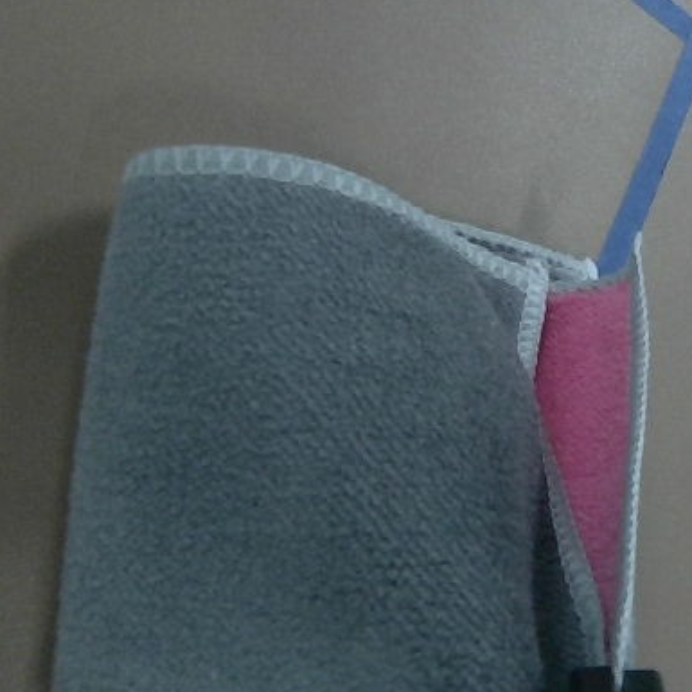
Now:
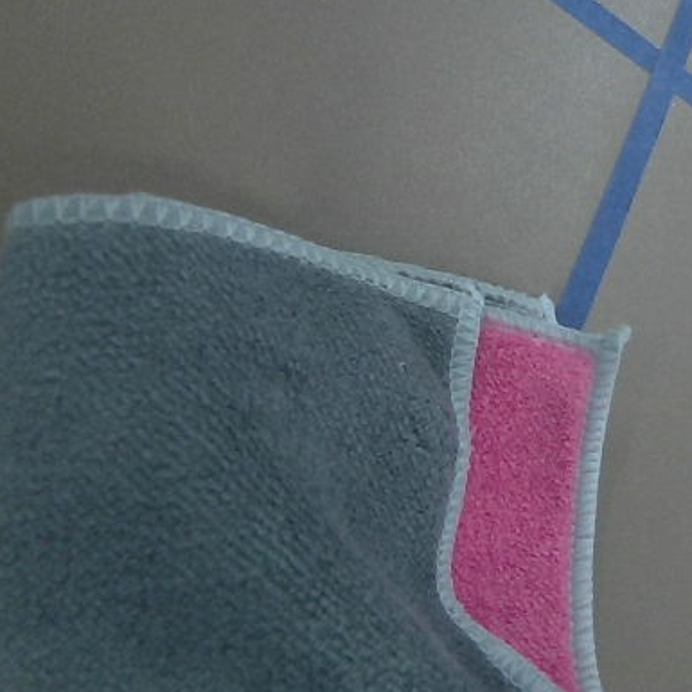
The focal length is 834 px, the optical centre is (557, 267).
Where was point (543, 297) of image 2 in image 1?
[587, 260]
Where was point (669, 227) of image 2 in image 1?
out of view
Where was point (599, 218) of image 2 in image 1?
[635, 181]
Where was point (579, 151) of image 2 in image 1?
[617, 116]
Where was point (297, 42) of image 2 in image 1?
[354, 4]
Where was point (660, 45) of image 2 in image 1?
out of view
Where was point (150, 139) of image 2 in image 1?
[217, 95]
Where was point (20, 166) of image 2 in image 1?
[98, 118]
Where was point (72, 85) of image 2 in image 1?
[145, 41]
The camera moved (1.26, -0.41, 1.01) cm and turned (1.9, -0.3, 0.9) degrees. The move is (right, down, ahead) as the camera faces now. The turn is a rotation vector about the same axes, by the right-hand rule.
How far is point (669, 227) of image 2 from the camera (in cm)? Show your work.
In image 1: out of view, so can't triangulate
Depth by eye ~ 26.0 cm
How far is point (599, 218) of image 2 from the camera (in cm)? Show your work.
In image 1: (635, 181)
Lens distortion: small
With the camera's turn undone = (635, 181) rotated by (-1.9, 0.3, -0.9) degrees = (638, 208)
Disparity in x = 638 - 599 = 39 px
Pixels from centre = 638 - 557 = 81 px
Depth = (focal length * move right - pixels from centre * move ahead) / disparity = (834 * 1.26 - 81 * 1.01) / 39 = (1050.84 - 81.81) / 39 = 969.03 / 39 = 24.8 cm
